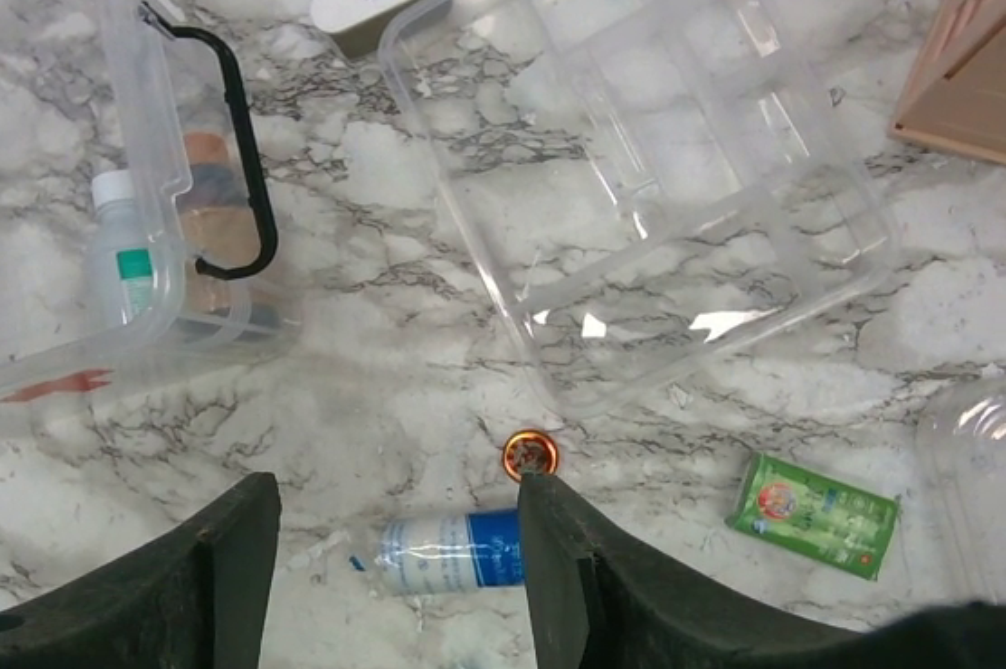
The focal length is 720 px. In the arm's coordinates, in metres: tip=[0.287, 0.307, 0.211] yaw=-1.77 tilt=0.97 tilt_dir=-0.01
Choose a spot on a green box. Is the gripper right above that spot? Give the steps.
Green box: at (795, 508)
Where the gripper would land: (520, 463)
Error right in the image ~ 0.114 m
Error up in the image ~ -0.018 m
Image right, in the arm's axes = (cos(yaw), sin(yaw)) = (cos(-1.77), sin(-1.77)) = (-0.198, -0.980)
Image up, in the arm's axes = (-sin(yaw), cos(yaw)) = (0.980, -0.198)
Move = error right * image right + error up * image up = 0.114 * (-0.198, -0.980) + (-0.018) * (0.980, -0.198) = (-0.040, -0.108) m
Target = tip + move = (0.287, 0.307) + (-0.040, -0.108) = (0.247, 0.199) m
Length of the move = sqrt((-0.040)**2 + (-0.108)**2) = 0.115 m
Lined up (within 0.02 m)? 0.115 >= 0.02, so no
